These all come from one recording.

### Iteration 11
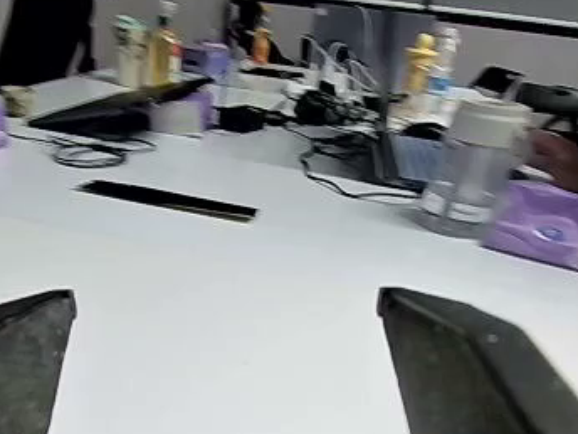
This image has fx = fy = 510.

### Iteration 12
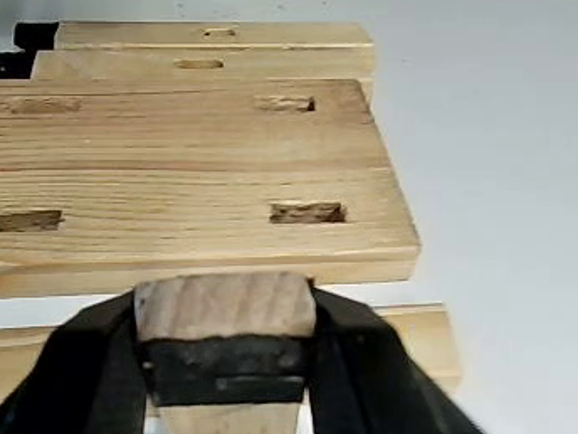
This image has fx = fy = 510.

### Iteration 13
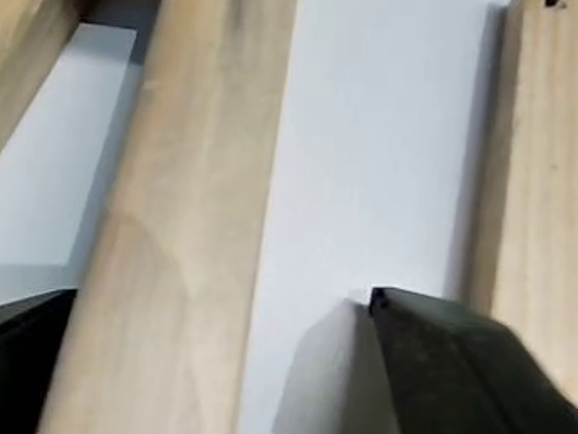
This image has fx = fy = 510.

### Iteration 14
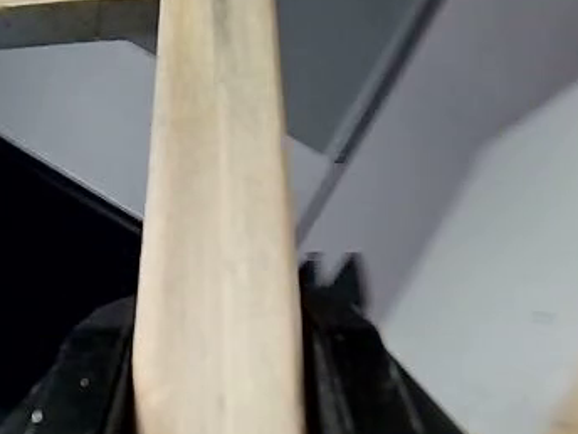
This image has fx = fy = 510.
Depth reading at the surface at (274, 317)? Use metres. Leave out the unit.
0.069
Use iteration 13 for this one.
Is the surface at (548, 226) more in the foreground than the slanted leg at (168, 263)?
Nope
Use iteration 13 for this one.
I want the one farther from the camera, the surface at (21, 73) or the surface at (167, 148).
surface at (21, 73)
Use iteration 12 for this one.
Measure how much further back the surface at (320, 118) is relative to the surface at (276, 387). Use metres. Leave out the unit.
0.197
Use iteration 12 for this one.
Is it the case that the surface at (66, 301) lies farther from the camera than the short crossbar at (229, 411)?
Yep
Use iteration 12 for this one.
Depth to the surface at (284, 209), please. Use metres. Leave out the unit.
0.242
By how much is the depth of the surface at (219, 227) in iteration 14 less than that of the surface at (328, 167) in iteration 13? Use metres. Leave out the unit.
0.036
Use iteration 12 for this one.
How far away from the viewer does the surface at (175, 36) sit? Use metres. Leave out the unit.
0.339
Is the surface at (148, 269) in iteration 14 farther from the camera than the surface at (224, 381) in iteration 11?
Nope
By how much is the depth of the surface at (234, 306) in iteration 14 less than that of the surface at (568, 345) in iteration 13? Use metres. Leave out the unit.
0.022
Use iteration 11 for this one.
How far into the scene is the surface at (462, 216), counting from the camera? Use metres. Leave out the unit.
0.640
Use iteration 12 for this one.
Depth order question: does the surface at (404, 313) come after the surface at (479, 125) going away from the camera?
Nope
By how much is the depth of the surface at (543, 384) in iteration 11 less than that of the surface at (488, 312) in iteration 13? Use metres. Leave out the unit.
0.030
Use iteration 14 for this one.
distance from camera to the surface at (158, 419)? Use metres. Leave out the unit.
0.060
